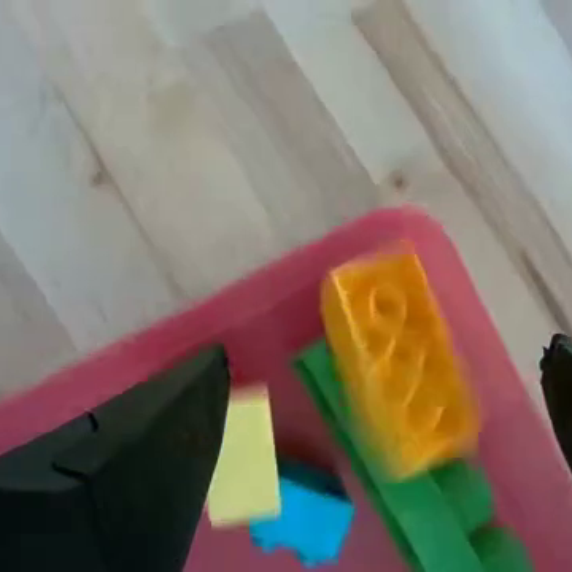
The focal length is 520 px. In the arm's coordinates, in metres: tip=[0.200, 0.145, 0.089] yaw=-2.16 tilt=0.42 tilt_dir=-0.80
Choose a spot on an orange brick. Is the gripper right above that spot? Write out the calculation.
Orange brick: pixel (399, 364)
Where the gripper would land: (366, 350)
Gap right in the picture ≈ 0.011 m
Gap up in the picture ≈ -0.004 m
Picture right, in the arm's axes = (cos(yaw), sin(yaw)) = (cos(-2.16), sin(-2.16)) = (-0.556, -0.831)
Picture up, in the arm's axes = (-sin(yaw), cos(yaw)) = (0.831, -0.556)
Move = gap right × picture right + gap up × picture up = 0.011 × (-0.556, -0.831) + (-0.004) × (0.831, -0.556) = (-0.009, -0.007) m
Target = tip + move = (0.200, 0.145) + (-0.009, -0.007) = (0.191, 0.138) m
Length of the move = √((-0.009)² + (-0.007)²) = 0.011 m
Lined up (within 0.02 m)? 0.011 < 0.02, so yes
